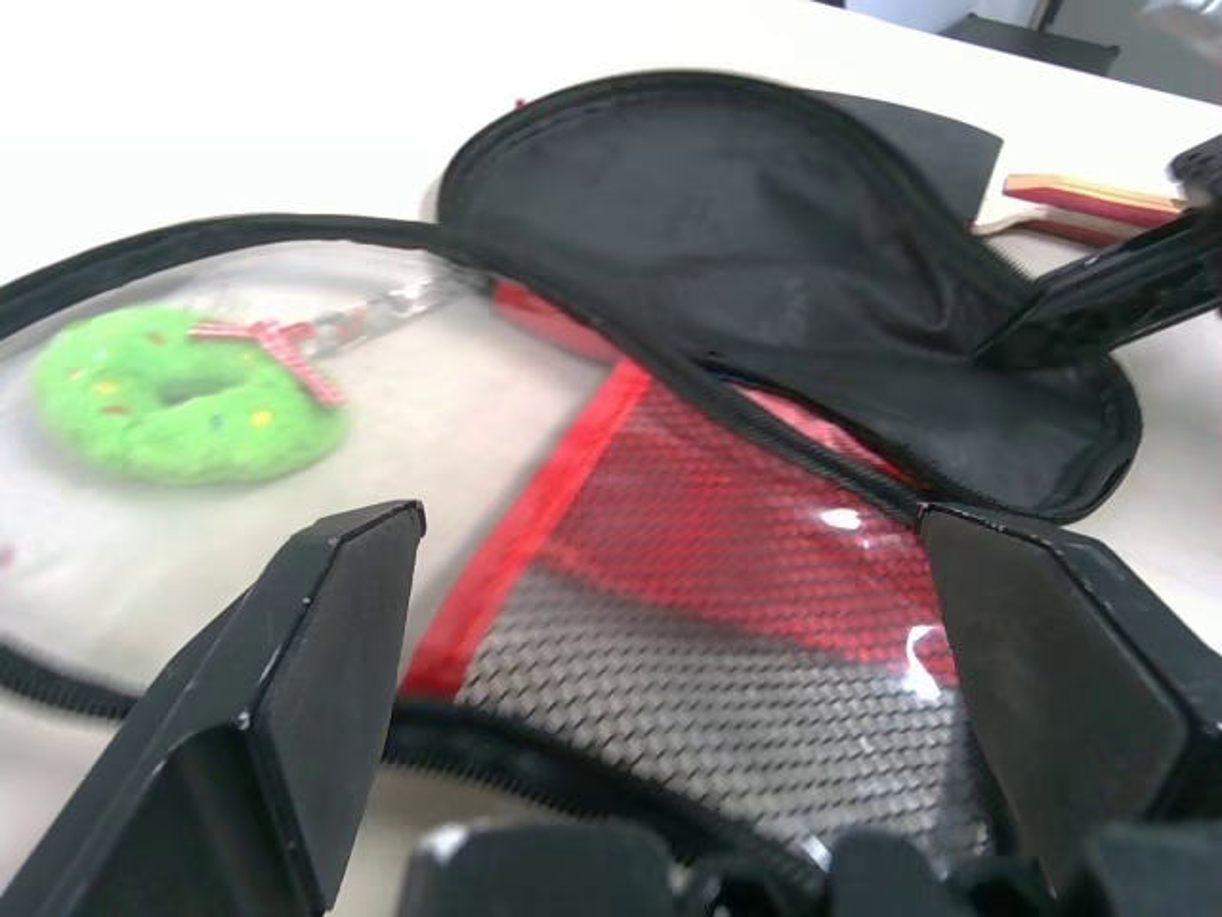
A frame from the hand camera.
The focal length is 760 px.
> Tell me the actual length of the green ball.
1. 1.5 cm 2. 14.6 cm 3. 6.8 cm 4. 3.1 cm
3
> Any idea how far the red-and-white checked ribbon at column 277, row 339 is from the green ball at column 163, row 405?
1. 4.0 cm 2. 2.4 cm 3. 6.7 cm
1
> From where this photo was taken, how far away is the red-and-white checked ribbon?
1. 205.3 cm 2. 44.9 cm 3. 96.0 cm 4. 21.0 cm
4
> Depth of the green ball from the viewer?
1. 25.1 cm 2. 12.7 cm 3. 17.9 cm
3
